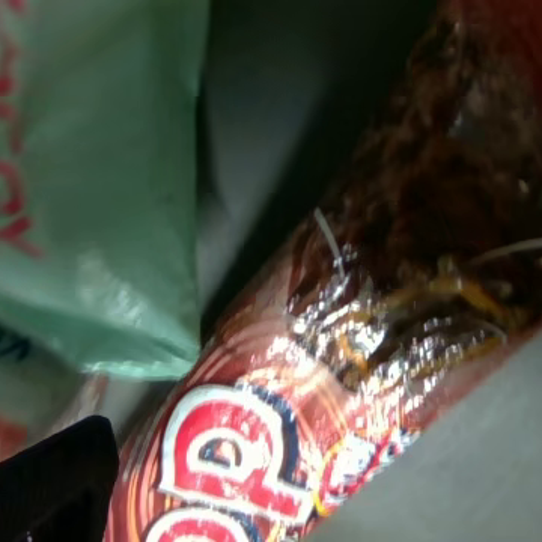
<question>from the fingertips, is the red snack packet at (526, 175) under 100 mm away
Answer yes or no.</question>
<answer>Yes.</answer>
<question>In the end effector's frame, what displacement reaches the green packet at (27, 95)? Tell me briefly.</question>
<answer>Move the gripper 33 mm to the left, 66 mm up and 15 mm back.</answer>
